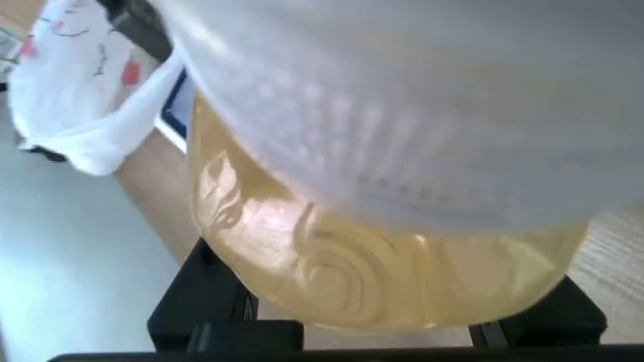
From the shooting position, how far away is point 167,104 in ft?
1.289

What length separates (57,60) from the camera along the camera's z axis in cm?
40.9

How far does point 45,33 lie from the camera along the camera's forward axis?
404 millimetres

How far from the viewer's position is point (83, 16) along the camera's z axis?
41.8 centimetres
